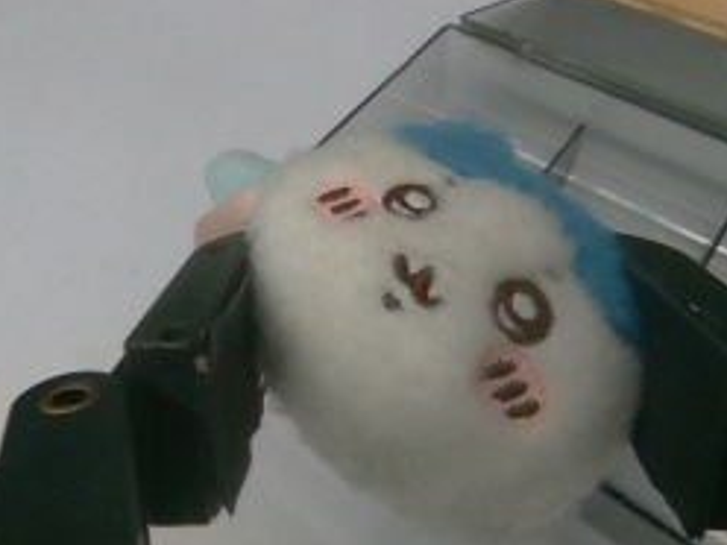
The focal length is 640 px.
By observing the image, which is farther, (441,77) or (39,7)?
(39,7)

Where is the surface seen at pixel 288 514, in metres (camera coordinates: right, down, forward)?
(-0.022, 0.072, 0.192)

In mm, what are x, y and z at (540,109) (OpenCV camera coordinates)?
(68, -63, 243)

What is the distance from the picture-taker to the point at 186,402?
6.6cm

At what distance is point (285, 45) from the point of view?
31.2cm

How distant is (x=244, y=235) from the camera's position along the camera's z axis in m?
0.084

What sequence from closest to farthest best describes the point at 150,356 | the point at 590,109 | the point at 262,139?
1. the point at 150,356
2. the point at 590,109
3. the point at 262,139

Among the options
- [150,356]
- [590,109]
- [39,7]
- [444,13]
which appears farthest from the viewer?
[39,7]

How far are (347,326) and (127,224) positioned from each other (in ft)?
0.693

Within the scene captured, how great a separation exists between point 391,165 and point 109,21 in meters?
0.317

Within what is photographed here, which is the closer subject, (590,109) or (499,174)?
(499,174)

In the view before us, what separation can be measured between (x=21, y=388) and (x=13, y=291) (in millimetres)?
43

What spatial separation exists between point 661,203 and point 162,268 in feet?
0.620

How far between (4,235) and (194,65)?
118mm

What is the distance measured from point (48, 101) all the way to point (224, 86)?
0.283 ft

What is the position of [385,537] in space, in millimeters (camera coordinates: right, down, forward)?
(6, 76, 186)

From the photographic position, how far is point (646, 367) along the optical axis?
0.076 meters

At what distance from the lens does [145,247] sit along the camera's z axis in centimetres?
25.1

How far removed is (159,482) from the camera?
0.069 metres

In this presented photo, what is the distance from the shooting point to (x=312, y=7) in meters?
0.329

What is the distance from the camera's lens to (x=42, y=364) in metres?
0.226

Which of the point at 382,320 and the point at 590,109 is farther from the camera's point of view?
the point at 590,109

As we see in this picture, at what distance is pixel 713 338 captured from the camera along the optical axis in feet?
0.214
